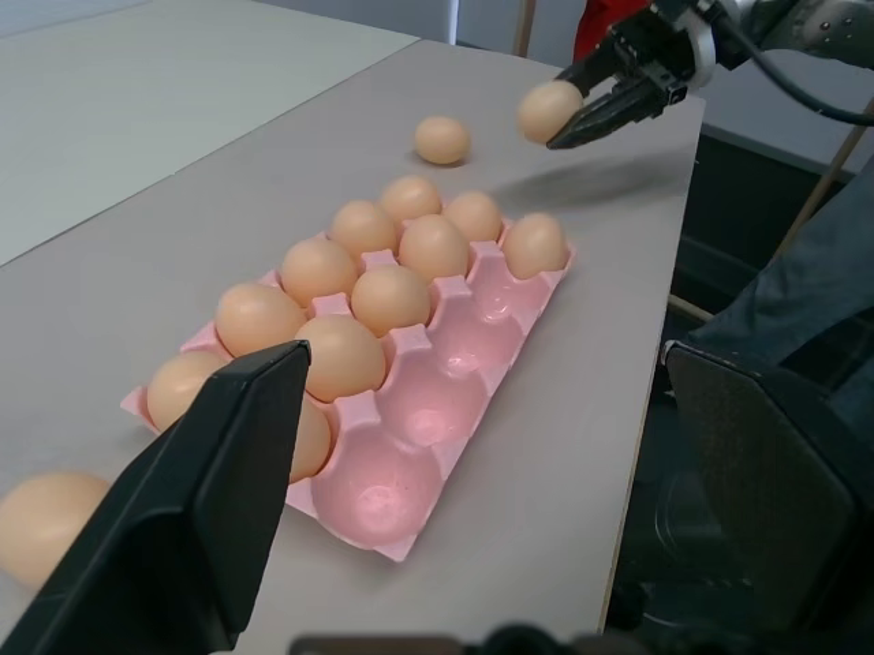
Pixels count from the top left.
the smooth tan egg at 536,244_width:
4 cm
